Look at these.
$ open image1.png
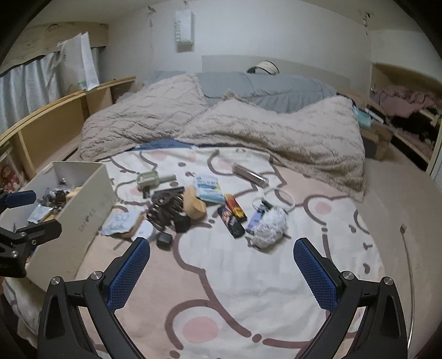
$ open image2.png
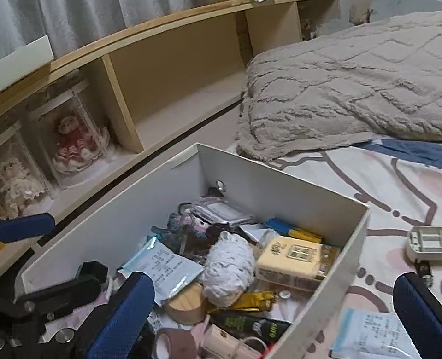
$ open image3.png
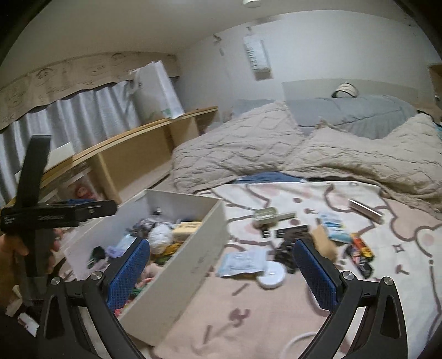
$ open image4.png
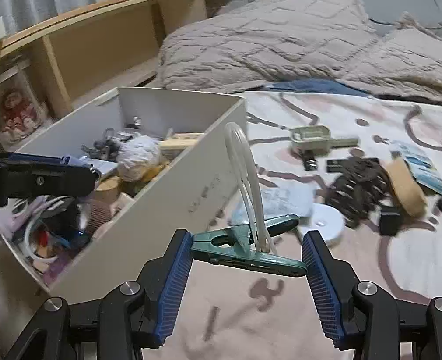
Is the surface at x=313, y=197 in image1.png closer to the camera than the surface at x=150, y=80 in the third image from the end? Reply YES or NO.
YES
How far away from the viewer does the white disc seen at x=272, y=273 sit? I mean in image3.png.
~26.4 centimetres
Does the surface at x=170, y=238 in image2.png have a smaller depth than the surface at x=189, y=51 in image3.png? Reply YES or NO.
YES
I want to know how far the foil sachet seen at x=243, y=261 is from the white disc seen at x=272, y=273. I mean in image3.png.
~6.2 centimetres
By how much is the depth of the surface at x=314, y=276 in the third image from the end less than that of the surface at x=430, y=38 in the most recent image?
27.8 centimetres
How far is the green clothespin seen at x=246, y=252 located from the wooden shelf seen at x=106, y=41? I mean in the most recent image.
~106.2 centimetres
